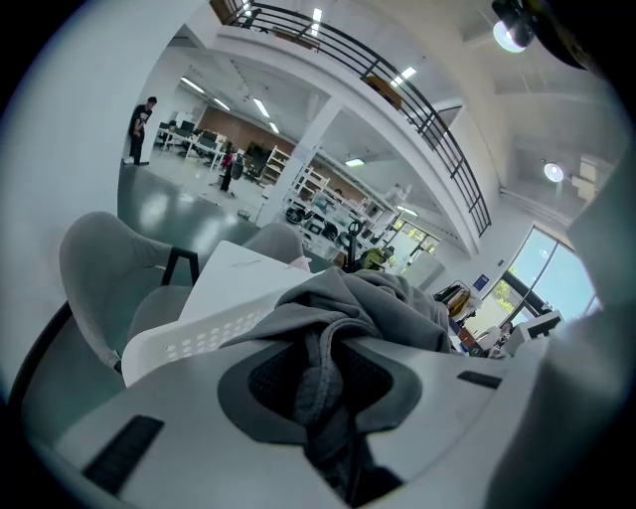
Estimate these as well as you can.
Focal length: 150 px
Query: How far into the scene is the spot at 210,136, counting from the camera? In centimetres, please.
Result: 367.0 cm
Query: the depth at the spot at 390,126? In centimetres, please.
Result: 182.0 cm
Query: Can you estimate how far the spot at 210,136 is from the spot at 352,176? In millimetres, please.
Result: 5197 mm
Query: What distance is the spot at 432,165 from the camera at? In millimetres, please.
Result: 2084 mm
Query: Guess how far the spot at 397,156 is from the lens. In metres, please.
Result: 2.174 m
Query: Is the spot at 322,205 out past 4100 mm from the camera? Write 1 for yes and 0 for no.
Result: 0
